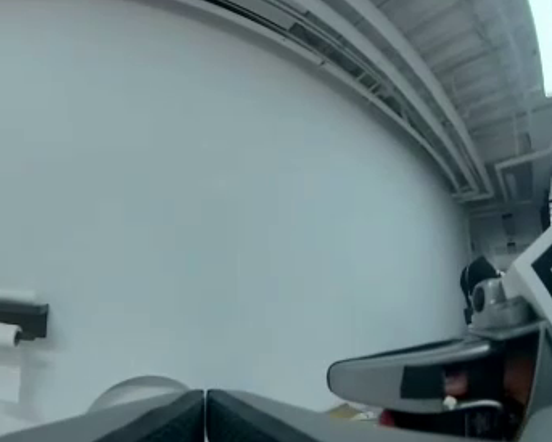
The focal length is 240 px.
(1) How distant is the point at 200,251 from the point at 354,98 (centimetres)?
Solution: 158.7
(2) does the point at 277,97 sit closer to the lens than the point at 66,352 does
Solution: No.
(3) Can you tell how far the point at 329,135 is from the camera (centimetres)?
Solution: 135.3
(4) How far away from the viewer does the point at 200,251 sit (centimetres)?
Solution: 72.6
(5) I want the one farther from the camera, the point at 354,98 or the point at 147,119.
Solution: point at 354,98
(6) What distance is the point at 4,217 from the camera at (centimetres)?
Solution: 38.6
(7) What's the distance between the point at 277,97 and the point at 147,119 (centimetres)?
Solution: 66.1
